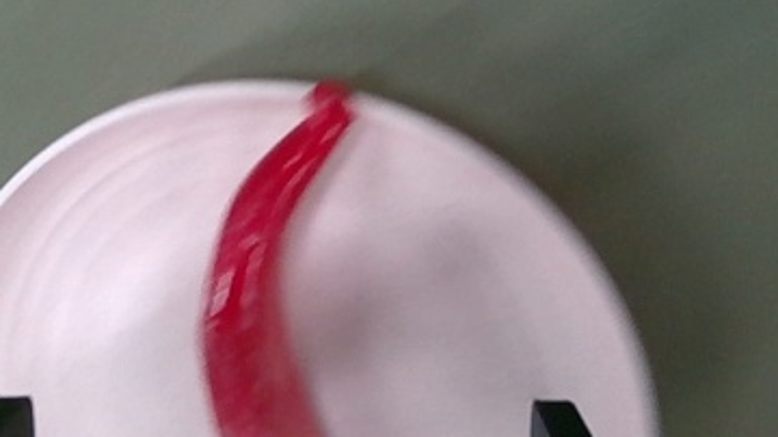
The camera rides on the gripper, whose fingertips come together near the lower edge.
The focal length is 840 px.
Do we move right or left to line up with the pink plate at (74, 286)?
Left.
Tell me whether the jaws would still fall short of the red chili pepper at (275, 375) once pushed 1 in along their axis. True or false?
True.
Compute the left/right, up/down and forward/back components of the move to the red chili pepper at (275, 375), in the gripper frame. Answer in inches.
0.3 in left, 0.8 in down, 2.7 in forward.
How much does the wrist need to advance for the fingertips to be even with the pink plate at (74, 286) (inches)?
About 3.1 in.
